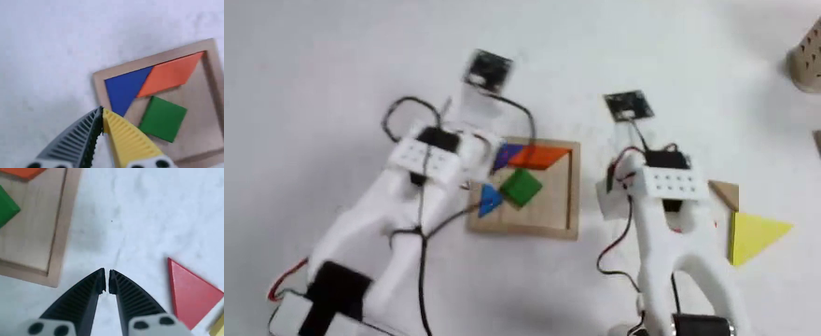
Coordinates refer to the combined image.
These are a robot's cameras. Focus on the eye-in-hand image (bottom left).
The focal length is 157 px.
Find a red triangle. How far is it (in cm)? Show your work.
Position in the image: (190, 296)
Endpoints: (168, 275), (208, 312)
Span in pixels = √((208 − 168)² + (312 − 275)²) = 54 px
Actual span ≈ 5.5 cm
Distance = focal length × actual span / span in pixels = 157 × 5.5 / 54 = 16.0 cm
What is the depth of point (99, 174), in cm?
12.5
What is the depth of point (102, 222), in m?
0.136
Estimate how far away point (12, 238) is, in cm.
13.8
